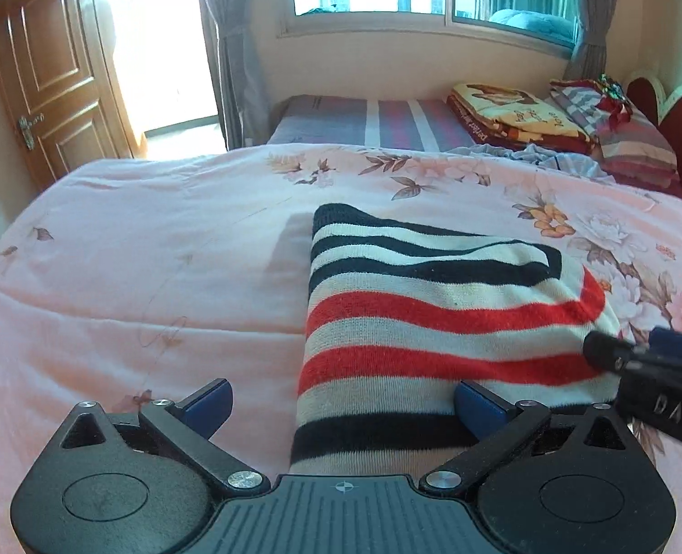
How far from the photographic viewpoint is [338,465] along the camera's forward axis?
4.59 inches

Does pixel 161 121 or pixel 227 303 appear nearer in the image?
pixel 227 303

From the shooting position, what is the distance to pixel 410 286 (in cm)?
19.2

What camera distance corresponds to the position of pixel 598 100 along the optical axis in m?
1.00

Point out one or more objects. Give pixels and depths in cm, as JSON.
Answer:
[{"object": "striped sweater", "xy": [435, 322], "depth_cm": 17.1}, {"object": "bed", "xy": [141, 269], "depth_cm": 28.8}]

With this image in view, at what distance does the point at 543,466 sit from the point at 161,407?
4.17 inches

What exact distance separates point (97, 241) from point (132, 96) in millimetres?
2236

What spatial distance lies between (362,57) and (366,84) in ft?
0.50

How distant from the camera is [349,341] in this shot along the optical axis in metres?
0.16

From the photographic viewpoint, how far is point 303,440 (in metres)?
0.13

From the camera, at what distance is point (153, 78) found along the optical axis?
80.26 inches

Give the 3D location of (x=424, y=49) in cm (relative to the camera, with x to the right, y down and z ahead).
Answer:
(41.1, -116.1, 139.4)

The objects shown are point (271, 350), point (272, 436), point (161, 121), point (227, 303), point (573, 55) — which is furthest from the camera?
point (161, 121)

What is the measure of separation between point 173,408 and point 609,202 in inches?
20.04

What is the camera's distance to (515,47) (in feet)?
4.27

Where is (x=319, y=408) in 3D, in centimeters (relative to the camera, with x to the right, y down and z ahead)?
(-1.0, 5.6, 13.8)

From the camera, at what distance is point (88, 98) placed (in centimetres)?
135.6

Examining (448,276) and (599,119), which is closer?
(448,276)
